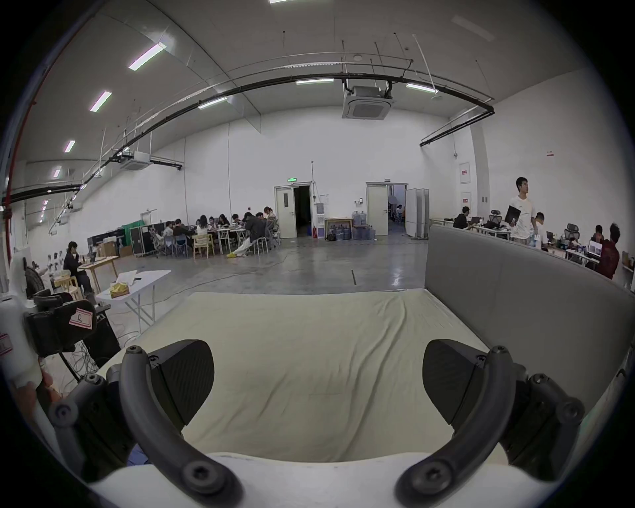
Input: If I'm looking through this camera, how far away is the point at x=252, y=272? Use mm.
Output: 3629 millimeters
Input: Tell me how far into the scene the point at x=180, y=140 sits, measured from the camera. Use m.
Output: 6.540 meters
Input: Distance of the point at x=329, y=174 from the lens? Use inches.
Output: 274.2 inches
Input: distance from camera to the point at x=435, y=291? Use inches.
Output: 46.7 inches
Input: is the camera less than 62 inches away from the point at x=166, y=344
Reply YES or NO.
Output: YES
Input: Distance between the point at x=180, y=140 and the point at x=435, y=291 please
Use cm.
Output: 1103.1 centimeters
